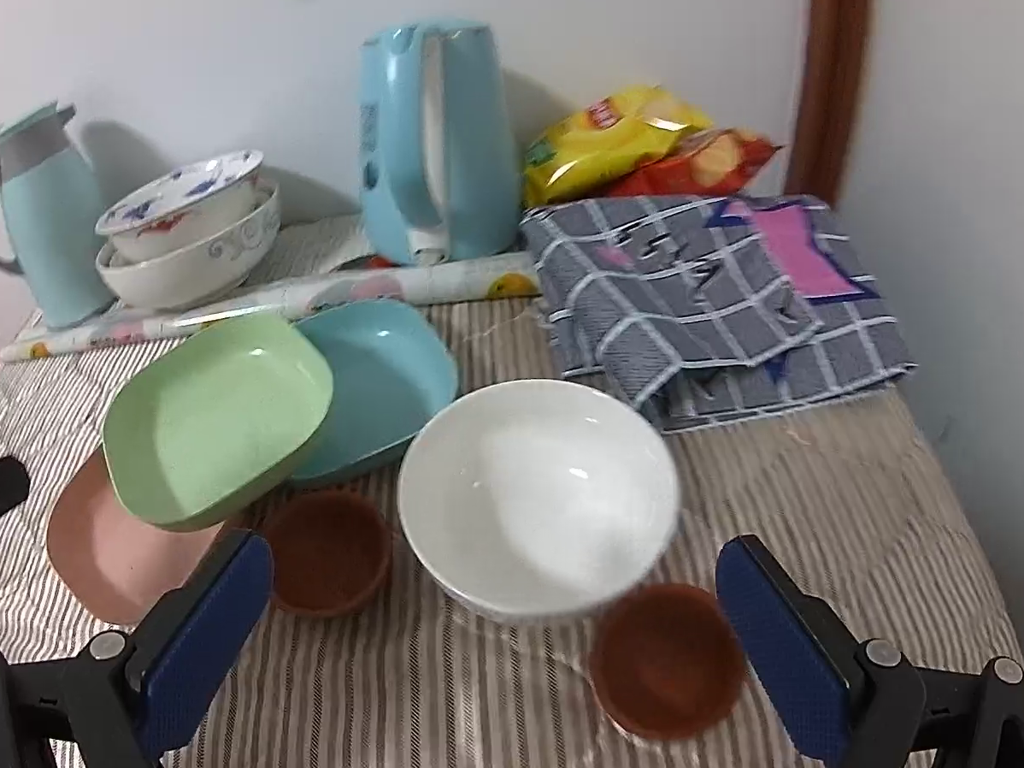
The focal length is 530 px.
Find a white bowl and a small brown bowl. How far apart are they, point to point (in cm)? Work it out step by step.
White bowl: pixel (537, 492), depth ≈ 26.1 cm
Small brown bowl: pixel (665, 662), depth ≈ 20.1 cm
Gap across the image ≈ 8.8 cm
Depth gap = 26.1 − 20.1 = 6.0 cm
Total distance = √(gap across the image² + depth gap²) = √(8.8² + 6.0²) = 10.7 cm
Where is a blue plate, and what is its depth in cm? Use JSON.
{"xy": [395, 372], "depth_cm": 34.8}
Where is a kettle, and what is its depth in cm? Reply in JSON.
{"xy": [409, 140], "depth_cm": 30.8}
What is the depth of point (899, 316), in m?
0.427
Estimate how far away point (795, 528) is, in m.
0.253
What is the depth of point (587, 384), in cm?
34.0
